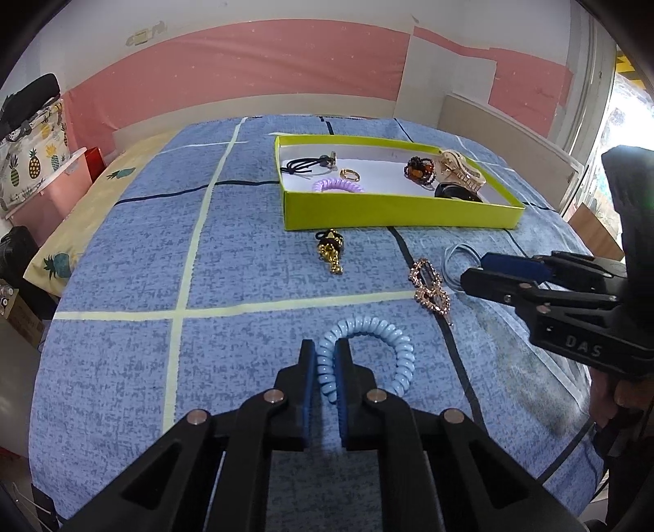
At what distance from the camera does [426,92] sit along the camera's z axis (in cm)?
107.4

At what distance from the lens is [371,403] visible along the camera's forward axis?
0.074m

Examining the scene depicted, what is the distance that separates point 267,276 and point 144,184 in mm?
232

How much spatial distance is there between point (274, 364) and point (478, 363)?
122mm

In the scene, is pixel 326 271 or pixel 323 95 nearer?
pixel 326 271

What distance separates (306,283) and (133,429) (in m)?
0.138

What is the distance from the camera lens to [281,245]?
180 mm

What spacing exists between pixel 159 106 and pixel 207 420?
1.612m

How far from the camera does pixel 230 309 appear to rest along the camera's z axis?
14.2 centimetres

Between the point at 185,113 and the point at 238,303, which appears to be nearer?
the point at 238,303

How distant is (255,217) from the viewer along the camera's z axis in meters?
0.200

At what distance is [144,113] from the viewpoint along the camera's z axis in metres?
0.923

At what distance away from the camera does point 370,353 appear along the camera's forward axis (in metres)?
0.131

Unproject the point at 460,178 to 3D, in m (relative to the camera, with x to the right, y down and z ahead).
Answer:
(0.169, -0.127, 0.259)

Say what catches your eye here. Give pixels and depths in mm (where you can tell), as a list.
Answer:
- light blue spiral hair tie (380, 332)
- yellow-green tray (393, 211): 193 mm

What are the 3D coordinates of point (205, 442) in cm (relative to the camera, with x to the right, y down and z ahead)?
(-3.4, 4.7, 5.6)

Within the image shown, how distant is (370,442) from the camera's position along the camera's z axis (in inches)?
2.56

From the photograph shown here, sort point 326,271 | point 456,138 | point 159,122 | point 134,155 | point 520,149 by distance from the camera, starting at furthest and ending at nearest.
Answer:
point 159,122 > point 134,155 > point 520,149 > point 456,138 > point 326,271
